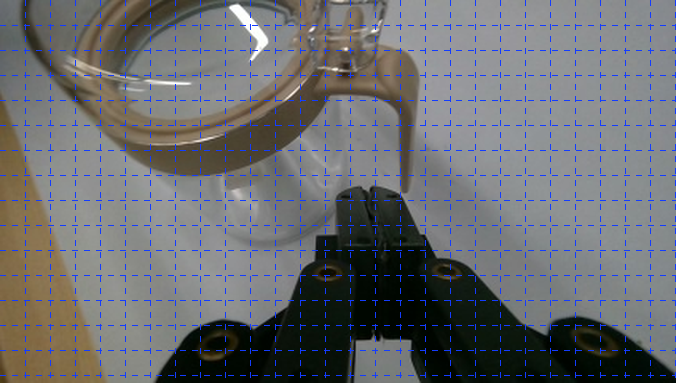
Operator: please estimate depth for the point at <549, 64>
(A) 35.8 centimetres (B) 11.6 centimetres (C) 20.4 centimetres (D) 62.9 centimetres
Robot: (C) 20.4 centimetres
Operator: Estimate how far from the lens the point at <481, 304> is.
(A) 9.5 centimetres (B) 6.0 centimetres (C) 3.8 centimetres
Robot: (B) 6.0 centimetres
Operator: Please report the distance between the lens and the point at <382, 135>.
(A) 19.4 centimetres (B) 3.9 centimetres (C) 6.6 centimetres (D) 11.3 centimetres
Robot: (A) 19.4 centimetres
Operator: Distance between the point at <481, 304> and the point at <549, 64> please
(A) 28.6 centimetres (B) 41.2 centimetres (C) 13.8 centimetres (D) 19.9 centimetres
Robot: (D) 19.9 centimetres
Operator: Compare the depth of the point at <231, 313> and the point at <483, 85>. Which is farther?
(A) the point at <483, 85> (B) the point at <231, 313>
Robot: (A) the point at <483, 85>
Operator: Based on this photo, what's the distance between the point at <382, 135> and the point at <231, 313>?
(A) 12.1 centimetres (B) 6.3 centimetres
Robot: (A) 12.1 centimetres
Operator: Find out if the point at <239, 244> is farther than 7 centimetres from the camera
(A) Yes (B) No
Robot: (A) Yes
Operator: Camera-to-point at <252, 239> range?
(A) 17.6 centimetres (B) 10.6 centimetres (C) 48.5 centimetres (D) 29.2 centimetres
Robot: (A) 17.6 centimetres
